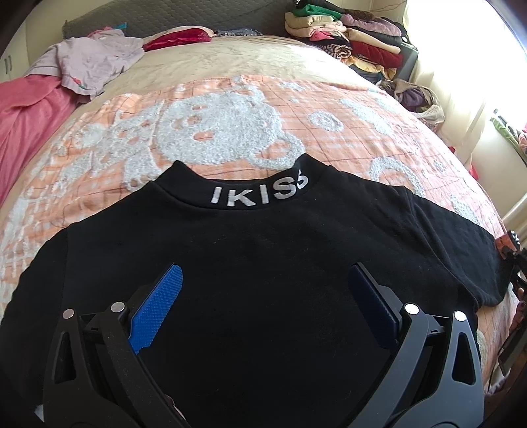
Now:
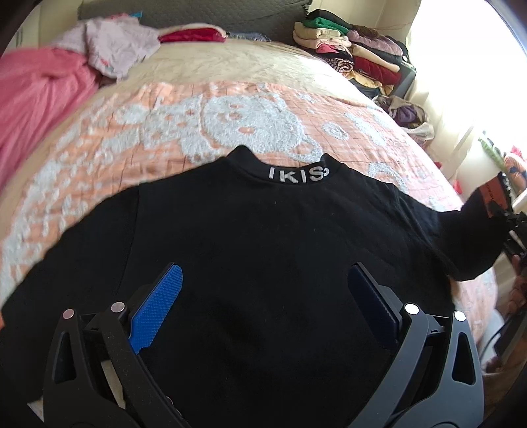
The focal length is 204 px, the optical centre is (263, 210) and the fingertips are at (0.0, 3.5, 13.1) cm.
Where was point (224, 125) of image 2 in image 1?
[177, 134]
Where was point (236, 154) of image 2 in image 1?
[168, 176]
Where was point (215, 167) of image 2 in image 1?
[141, 196]
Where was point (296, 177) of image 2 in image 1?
[253, 197]
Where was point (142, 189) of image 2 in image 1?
[70, 230]
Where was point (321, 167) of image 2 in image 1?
[291, 177]
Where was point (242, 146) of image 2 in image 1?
[178, 163]
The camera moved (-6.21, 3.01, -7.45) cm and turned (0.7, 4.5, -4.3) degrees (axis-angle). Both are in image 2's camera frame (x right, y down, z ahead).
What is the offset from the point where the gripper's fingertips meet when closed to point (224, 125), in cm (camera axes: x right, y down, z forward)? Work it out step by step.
Same point in image 1: (177, 134)
Lens distortion: too large to triangulate
Depth ≈ 30.9 cm
Right of the camera ≈ -6.3 cm
Down from the camera ≈ -13.8 cm
Offset = (right, down, depth) - fingertips = (-6.3, -13.8, 30.9) - (0.0, 3.5, 13.1) = (-6.3, -17.3, 17.8) cm
If I closed now, would that point be between the fingertips? no
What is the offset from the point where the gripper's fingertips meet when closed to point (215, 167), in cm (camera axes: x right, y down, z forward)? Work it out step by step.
Same point in image 1: (141, 196)
Lens distortion: too large to triangulate
Depth ≈ 21.7 cm
Right of the camera ≈ -5.2 cm
Down from the camera ≈ -4.7 cm
Offset = (right, down, depth) - fingertips = (-5.2, -4.7, 21.7) - (0.0, 3.5, 13.1) = (-5.2, -8.2, 8.6) cm
If I closed now, would that point be between the fingertips? no
